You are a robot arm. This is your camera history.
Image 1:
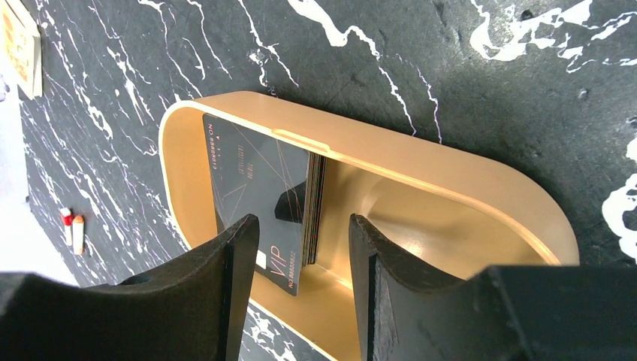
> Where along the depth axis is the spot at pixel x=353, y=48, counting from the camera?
0.134 meters, roughly.
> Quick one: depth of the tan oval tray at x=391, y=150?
Roughly 0.108 meters from the viewpoint.
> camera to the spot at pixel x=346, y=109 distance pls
Roughly 0.147 meters from the viewpoint.
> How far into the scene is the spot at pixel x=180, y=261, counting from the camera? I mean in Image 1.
I'd say 0.091 meters.
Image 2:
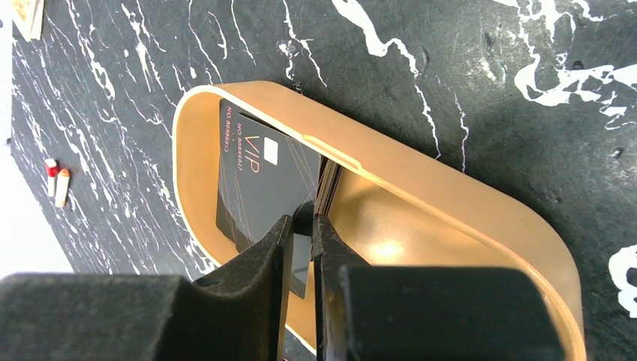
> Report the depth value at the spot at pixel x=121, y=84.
Estimated at 0.282 meters.
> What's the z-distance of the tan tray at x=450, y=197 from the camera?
0.102 meters, roughly.
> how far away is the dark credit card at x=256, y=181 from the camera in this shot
The camera is 0.164 meters from the dark credit card at x=256, y=181.
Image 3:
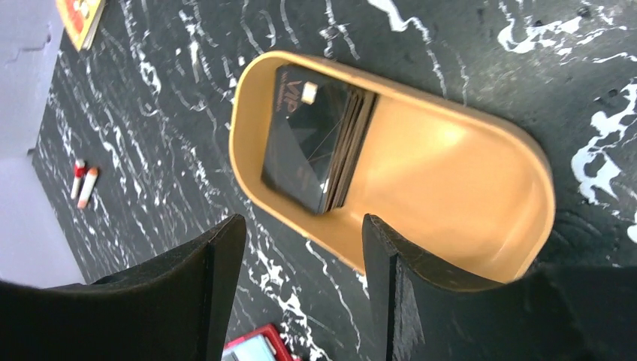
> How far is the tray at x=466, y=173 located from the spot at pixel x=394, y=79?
About 0.069 meters, straight-line.
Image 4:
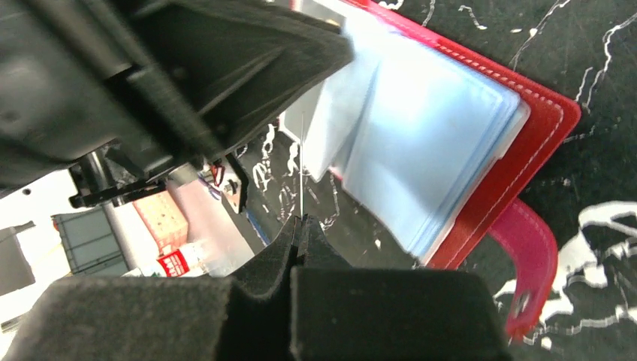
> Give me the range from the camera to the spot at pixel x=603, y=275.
0.115 meters or so.
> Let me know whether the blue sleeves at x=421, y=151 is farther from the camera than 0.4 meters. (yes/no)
no
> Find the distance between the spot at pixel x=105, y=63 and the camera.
Looks like 0.107 meters.
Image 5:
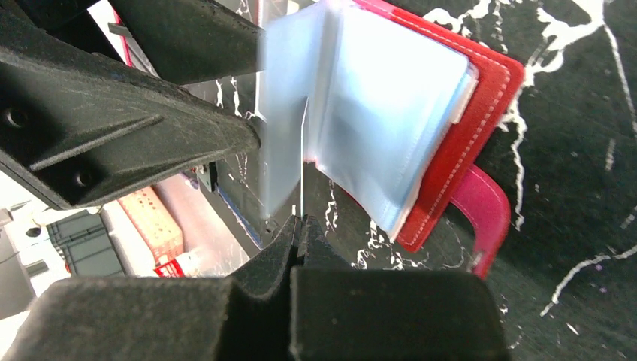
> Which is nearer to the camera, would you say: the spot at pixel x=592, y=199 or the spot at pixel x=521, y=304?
The spot at pixel x=592, y=199 is closer.
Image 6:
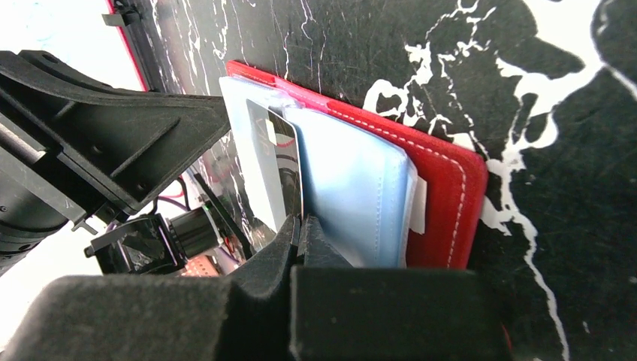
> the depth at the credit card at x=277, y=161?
Looks like 0.153 meters.
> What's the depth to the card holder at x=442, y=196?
Roughly 0.084 meters from the viewpoint.
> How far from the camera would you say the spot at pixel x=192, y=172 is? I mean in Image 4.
It's 0.140 meters away.
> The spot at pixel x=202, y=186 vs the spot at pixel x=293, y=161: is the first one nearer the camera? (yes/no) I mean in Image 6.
no
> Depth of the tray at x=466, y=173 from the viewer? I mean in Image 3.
Somewhere near 0.178 meters.
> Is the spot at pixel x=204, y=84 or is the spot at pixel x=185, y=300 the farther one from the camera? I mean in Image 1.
The spot at pixel x=204, y=84 is further away.
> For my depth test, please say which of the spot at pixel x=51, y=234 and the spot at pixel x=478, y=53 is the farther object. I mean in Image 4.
The spot at pixel x=51, y=234 is further away.
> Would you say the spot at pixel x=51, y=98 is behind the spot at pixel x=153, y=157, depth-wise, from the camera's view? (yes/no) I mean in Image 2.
yes
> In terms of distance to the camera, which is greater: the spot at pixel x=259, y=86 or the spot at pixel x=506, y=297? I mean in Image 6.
The spot at pixel x=259, y=86 sits farther back.
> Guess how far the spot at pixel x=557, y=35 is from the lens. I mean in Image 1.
It's about 0.095 meters away.
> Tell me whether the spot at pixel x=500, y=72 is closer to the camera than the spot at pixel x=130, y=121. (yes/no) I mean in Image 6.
yes
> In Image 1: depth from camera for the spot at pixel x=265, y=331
Approximately 0.270 meters.
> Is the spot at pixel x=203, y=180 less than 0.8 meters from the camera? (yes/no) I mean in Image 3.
yes
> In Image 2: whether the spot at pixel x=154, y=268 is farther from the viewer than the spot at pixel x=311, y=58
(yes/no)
yes
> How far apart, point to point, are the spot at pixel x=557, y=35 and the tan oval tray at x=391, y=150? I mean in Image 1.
0.059 meters
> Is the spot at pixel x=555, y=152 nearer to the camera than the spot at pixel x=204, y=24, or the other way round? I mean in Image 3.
The spot at pixel x=555, y=152 is closest.
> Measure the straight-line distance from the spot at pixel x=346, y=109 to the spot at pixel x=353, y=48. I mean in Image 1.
Looks like 0.026 meters.
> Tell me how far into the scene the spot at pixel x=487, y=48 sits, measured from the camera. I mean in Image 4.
0.119 meters.
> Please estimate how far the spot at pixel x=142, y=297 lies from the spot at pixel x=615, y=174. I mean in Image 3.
Straight line: 0.188 meters.
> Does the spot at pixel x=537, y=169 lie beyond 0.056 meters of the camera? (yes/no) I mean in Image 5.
yes
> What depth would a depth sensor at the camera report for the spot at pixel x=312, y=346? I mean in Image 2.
About 0.155 meters.
